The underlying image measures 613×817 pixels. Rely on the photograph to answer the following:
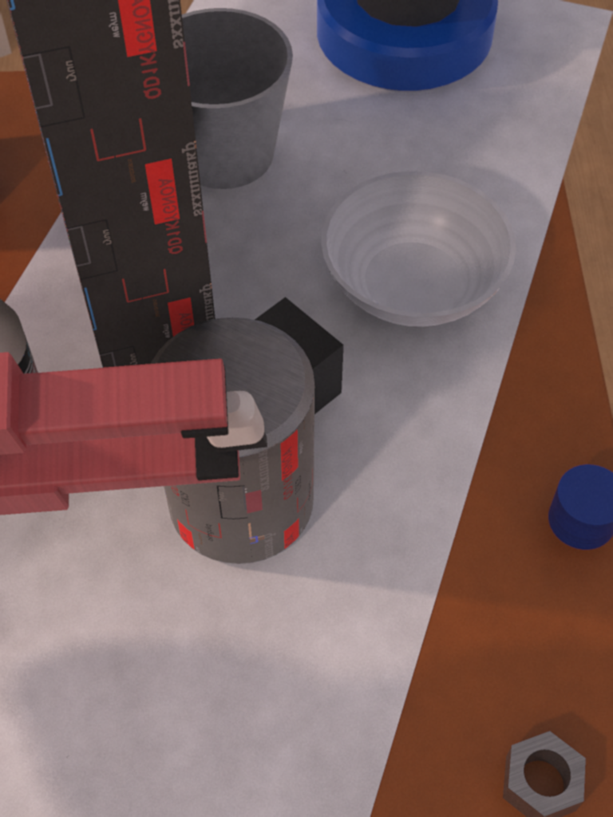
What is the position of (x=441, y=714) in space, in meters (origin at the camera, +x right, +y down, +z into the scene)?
(0.062, 0.141, 0.521)

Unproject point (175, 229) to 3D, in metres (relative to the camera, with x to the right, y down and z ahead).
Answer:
(-0.055, -0.075, 0.477)

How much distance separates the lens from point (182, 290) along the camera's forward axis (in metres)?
0.51

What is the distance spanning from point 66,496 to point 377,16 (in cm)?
43.4

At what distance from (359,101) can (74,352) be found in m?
0.26

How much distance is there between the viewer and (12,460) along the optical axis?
436mm

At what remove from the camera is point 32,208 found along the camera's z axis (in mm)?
697

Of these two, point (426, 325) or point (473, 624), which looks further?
point (426, 325)

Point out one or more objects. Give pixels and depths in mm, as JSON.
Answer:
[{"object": "can", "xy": [267, 474], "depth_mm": 494}, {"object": "cylinder", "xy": [583, 507], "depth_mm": 551}]

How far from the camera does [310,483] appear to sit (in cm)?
54.4

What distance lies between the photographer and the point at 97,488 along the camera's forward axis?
44.0 cm

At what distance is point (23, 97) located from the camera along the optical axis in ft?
2.47

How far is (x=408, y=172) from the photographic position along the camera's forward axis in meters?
0.66

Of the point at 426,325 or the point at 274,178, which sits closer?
the point at 426,325

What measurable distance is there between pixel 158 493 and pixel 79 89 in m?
0.24

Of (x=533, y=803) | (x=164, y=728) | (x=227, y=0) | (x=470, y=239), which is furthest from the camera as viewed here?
(x=227, y=0)

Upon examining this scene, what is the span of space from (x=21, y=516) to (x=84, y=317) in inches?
5.13

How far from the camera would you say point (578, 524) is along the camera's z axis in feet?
1.80
